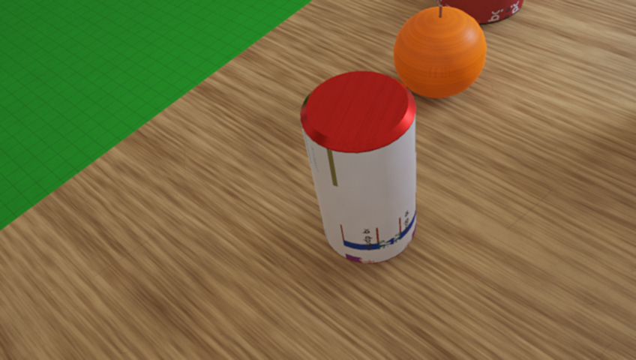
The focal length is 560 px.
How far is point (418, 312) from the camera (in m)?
0.360
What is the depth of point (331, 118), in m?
0.310
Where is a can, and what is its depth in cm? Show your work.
Position in the image: (363, 163)
Endpoints: (310, 166), (415, 166)
Span in the image = 415 - 310 = 105 px
Physical span ≈ 6.2 cm
Distance = focal length × physical span / span in the image = 560 × 6.2 / 105 = 33.1 cm
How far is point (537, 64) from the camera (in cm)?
49.5
